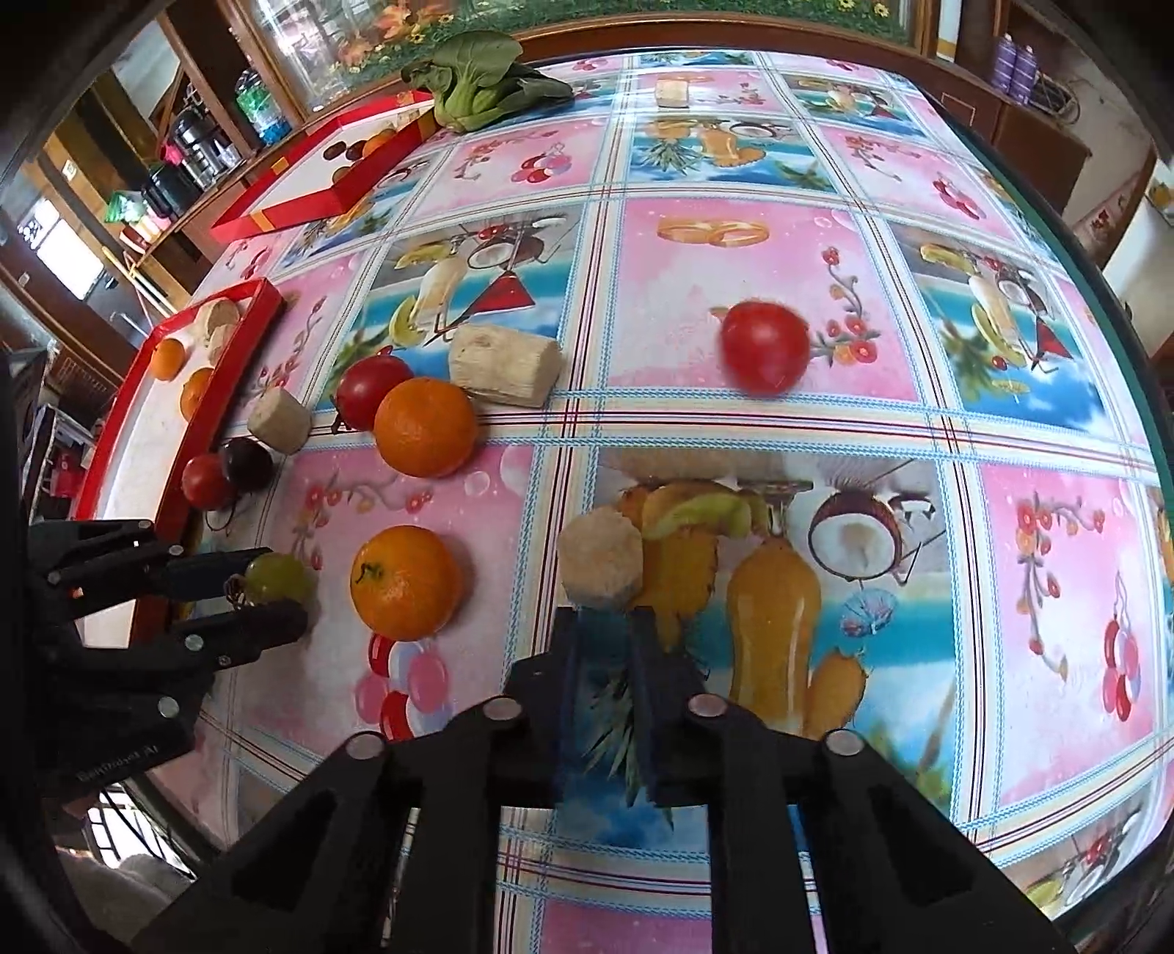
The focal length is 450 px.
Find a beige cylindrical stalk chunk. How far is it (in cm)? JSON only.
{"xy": [503, 365], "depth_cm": 14.1}
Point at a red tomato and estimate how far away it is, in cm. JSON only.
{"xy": [764, 346], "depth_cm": 13.0}
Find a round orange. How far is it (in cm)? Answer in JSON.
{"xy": [405, 577], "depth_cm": 11.6}
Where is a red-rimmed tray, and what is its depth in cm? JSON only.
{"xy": [332, 203], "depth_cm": 26.3}
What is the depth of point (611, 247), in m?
0.190
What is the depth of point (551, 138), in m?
0.255
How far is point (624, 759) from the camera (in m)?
0.114
